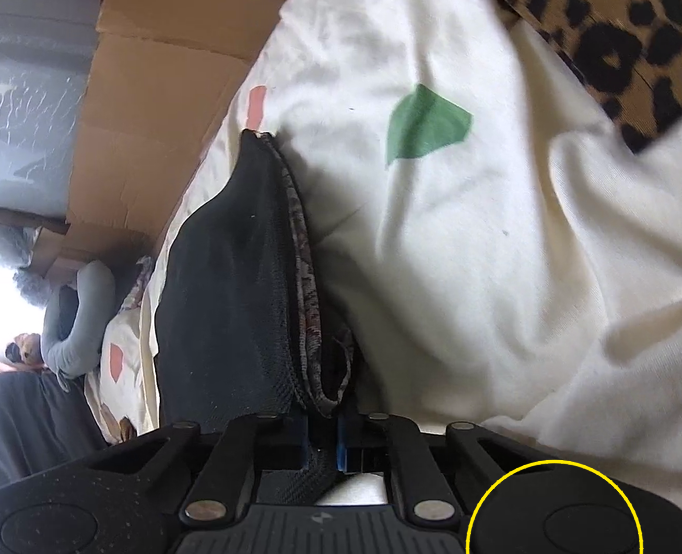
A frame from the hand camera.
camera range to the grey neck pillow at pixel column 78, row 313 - 26.7 inches.
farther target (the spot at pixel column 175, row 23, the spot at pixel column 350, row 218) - The spot at pixel column 175, row 23.
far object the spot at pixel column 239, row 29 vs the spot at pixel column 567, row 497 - The spot at pixel column 239, row 29.
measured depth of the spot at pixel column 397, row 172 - 6.7 inches.
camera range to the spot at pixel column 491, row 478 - 2.4 inches.
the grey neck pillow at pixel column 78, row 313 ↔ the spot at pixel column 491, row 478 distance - 33.1 inches.
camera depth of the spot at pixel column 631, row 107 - 3.2 inches.
